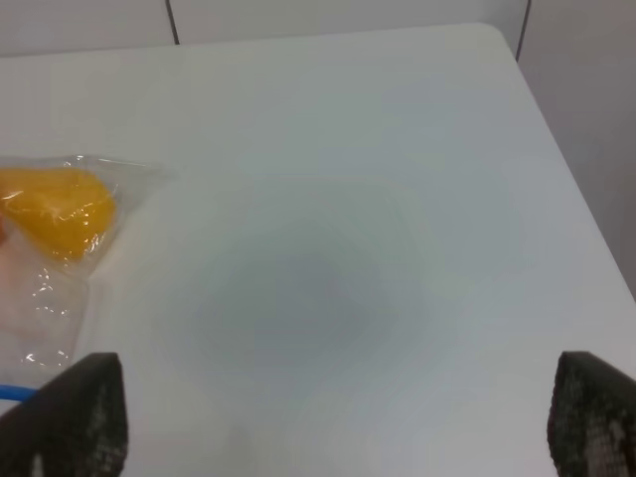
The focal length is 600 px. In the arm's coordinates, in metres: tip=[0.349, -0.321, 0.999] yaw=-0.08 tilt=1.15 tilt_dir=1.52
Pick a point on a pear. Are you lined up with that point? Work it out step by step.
Pear: pixel (55, 209)
Going straight down, the gripper lands: below the picture
Gap right in the picture ≈ -0.211 m
Gap up in the picture ≈ 0.288 m
Picture right, in the arm's axes = (cos(yaw), sin(yaw)) = (cos(-0.08), sin(-0.08)) = (0.997, -0.080)
Picture up, in the arm's axes = (-sin(yaw), cos(yaw)) = (0.080, 0.997)
Move = gap right × picture right + gap up × picture up = -0.211 × (0.997, -0.080) + 0.288 × (0.080, 0.997) = (-0.187, 0.304) m
New position = tip + move = (0.349, -0.321) + (-0.187, 0.304) = (0.162, -0.017) m
Distance to move = √((-0.187)² + 0.304²) = 0.357 m
Lined up (within 0.02 m)? 0.357 ≥ 0.02, so no
